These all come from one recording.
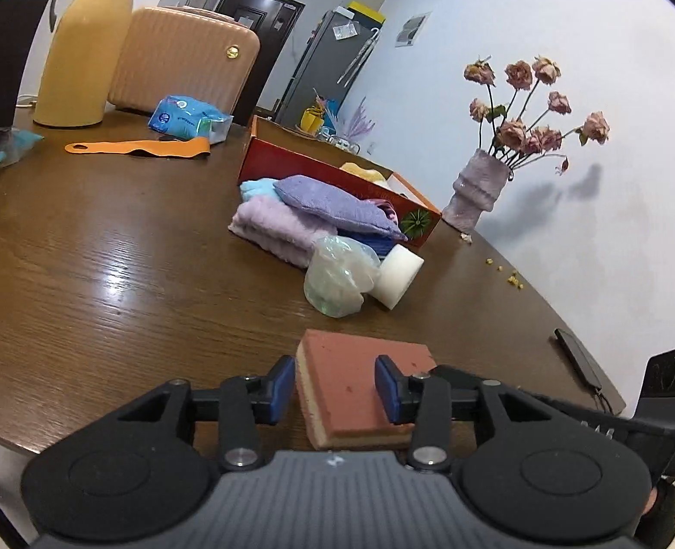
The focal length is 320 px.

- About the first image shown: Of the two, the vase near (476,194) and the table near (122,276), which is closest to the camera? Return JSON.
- {"value": "table"}
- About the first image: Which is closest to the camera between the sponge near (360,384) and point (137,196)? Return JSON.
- {"value": "sponge near (360,384)"}
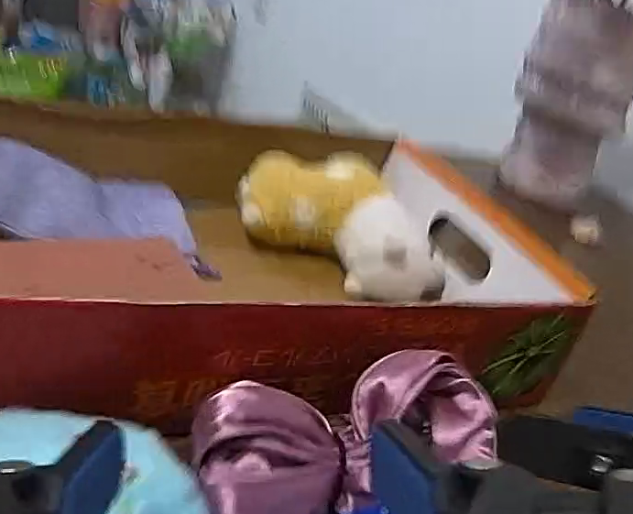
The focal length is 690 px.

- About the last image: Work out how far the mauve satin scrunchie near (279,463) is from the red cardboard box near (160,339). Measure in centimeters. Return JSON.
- {"value_cm": 6.0}
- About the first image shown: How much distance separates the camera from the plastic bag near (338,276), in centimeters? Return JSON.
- {"value_cm": 25.1}
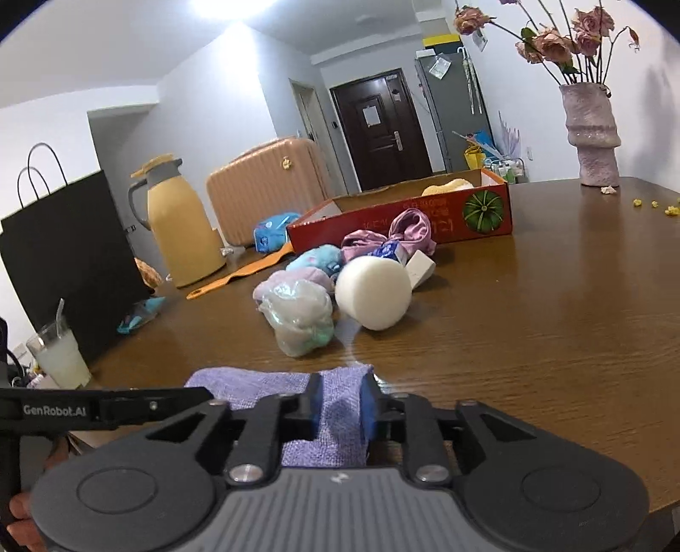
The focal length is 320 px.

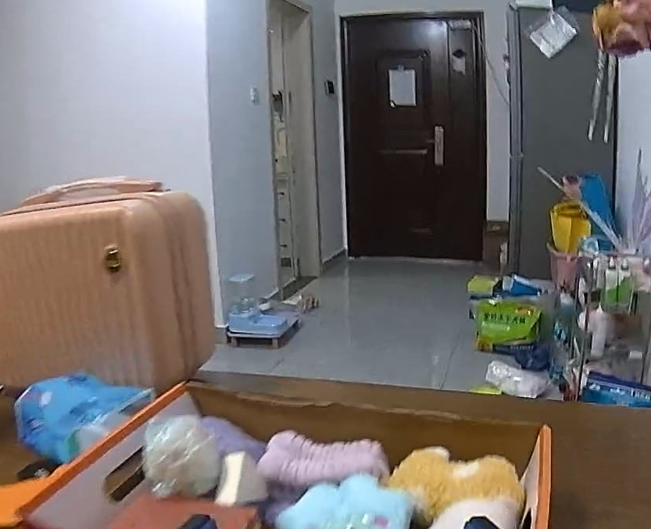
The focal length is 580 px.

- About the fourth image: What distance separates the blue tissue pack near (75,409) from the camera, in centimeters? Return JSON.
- {"value_cm": 50.6}
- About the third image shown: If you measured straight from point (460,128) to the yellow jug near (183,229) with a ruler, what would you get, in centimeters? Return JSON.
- {"value_cm": 288.3}
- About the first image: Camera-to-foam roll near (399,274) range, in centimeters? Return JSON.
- {"value_cm": 29.0}
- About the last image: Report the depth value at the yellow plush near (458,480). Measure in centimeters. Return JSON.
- {"value_cm": 37.0}
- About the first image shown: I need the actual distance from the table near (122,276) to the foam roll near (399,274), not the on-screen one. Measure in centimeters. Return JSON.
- {"value_cm": 23.0}
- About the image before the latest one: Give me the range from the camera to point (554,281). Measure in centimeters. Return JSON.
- {"value_cm": 24.5}
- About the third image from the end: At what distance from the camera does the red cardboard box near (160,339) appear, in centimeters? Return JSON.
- {"value_cm": 23.6}
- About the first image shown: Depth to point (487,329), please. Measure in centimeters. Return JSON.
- {"value_cm": 40.0}
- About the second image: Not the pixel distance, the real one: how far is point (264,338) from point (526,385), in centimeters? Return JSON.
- {"value_cm": 16.6}
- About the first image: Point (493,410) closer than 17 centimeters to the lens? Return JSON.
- {"value": true}
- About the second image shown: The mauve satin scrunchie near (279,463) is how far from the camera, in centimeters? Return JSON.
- {"value_cm": 22.6}
